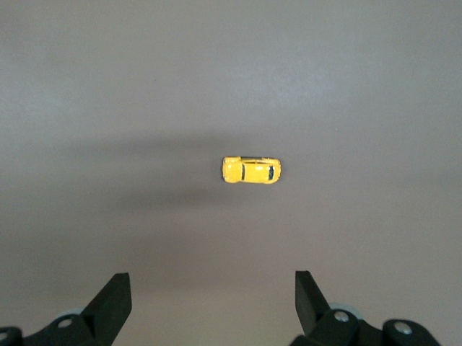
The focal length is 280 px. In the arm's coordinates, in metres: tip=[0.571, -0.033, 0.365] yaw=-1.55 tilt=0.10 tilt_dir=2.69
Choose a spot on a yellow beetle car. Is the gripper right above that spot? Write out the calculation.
Yellow beetle car: pixel (246, 169)
Spot straight below the gripper: (233, 167)
Offset right in the image ≈ 0.023 m
Offset up in the image ≈ -0.003 m
Image right, in the arm's axes = (cos(yaw), sin(yaw)) = (cos(-1.55), sin(-1.55)) = (0.021, -1.000)
Image up, in the arm's axes = (-sin(yaw), cos(yaw)) = (1.000, 0.021)
Move = offset right × image right + offset up × image up = 0.023 × (0.021, -1.000) + (-0.003) × (1.000, 0.021) = (-0.003, -0.023) m
New position = tip + move = (0.571, -0.033) + (-0.003, -0.023) = (0.568, -0.056) m
Length of the move = √((-0.003)² + (-0.023)²) = 0.023 m
Lined up (within 0.02 m)? 0.023 ≥ 0.02, so no
